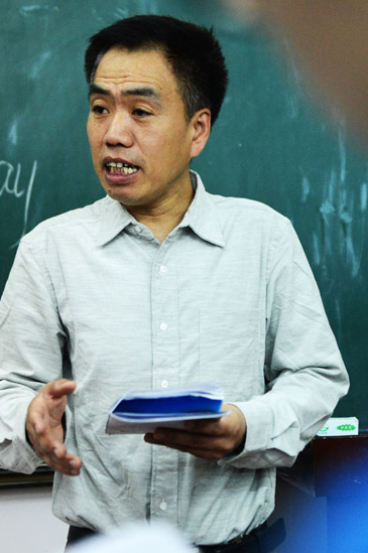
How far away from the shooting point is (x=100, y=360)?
1399mm

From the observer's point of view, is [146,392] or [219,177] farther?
[219,177]

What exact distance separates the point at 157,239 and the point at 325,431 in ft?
2.57

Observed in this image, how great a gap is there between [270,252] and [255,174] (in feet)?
2.10

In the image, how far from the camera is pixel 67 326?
1429mm

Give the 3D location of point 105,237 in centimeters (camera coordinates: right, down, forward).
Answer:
(-14, -7, 149)

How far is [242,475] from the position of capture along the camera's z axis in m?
1.39

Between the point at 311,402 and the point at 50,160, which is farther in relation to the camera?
the point at 50,160

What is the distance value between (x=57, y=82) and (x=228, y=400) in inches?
39.1

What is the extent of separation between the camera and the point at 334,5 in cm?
158

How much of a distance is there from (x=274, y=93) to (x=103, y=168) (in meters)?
0.76

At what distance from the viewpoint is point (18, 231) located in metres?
2.02

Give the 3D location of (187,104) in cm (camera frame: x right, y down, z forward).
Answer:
(1, -33, 159)

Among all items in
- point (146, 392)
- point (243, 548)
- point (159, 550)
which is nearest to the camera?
point (159, 550)

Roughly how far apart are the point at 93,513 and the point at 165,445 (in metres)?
0.23

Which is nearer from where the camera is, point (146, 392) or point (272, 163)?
point (146, 392)

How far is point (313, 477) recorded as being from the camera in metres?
1.86

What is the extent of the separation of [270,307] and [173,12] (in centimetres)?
95

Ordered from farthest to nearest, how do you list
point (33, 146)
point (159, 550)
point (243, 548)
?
point (33, 146), point (243, 548), point (159, 550)

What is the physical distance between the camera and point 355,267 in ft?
7.08

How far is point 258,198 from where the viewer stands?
6.99 ft

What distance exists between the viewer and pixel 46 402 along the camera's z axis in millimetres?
1136

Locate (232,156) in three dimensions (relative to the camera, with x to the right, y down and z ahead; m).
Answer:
(0.13, -0.31, 2.12)
